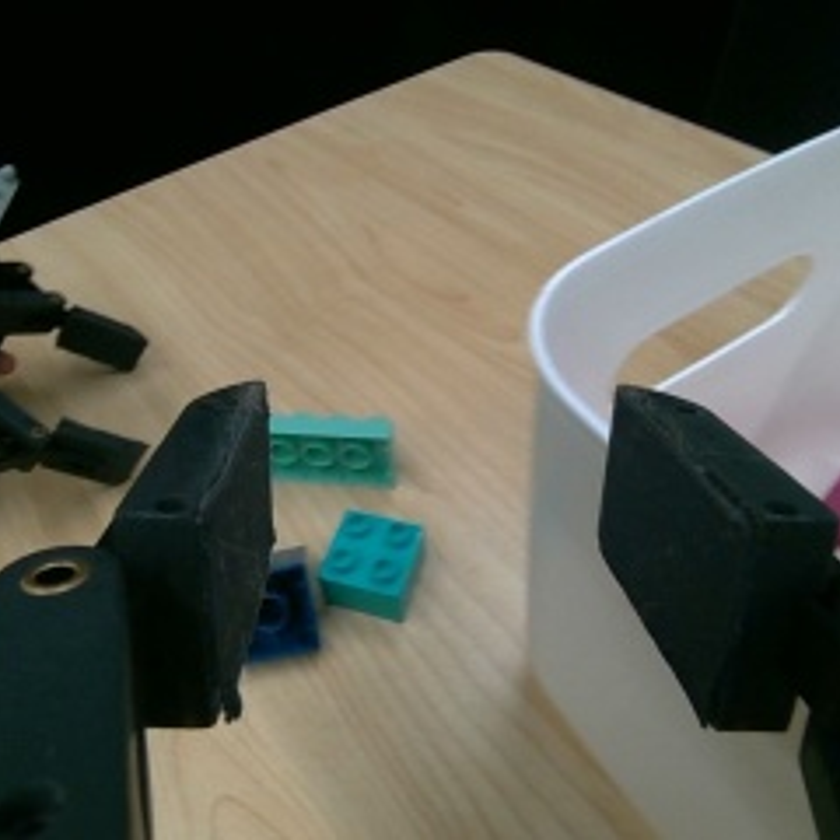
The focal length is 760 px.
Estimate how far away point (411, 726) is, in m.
0.253
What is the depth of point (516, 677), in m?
0.261
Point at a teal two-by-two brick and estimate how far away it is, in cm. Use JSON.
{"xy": [376, 551], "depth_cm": 28.0}
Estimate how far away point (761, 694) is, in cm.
7.6
